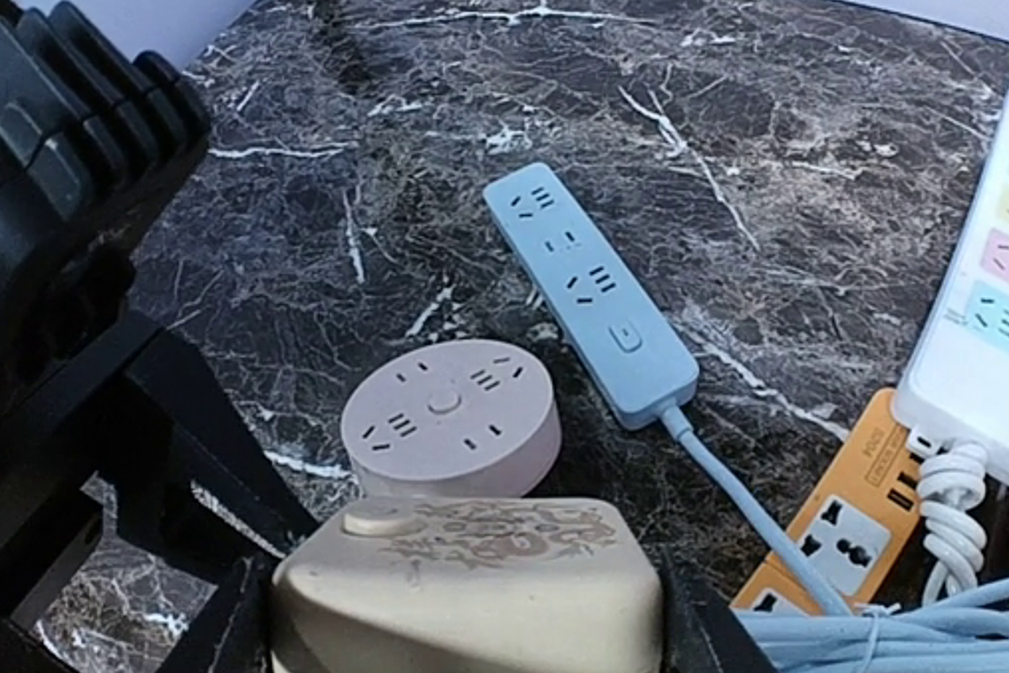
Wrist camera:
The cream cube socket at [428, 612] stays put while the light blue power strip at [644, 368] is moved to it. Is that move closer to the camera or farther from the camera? Closer
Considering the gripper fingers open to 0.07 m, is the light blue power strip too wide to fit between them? Nope
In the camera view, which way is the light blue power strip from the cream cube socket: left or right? Right
